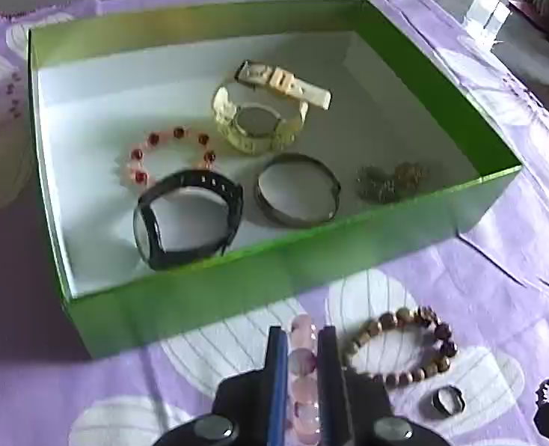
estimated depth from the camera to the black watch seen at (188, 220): 279 millimetres
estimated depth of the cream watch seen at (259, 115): 321 millimetres
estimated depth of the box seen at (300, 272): 236 millimetres
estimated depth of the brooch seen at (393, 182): 319 millimetres
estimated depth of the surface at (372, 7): 353 millimetres
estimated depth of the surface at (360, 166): 333 millimetres
